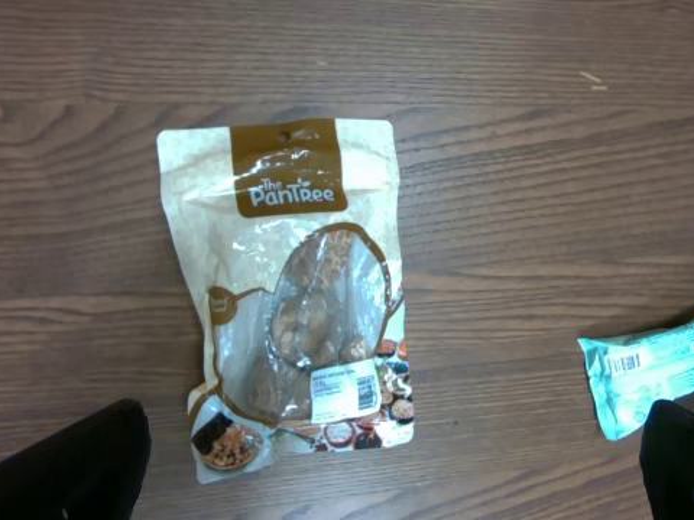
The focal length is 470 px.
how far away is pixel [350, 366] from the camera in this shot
12.5 inches.
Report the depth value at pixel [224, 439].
11.9 inches.
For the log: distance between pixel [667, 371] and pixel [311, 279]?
11.7 inches.
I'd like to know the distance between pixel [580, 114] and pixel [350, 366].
10.3 inches.
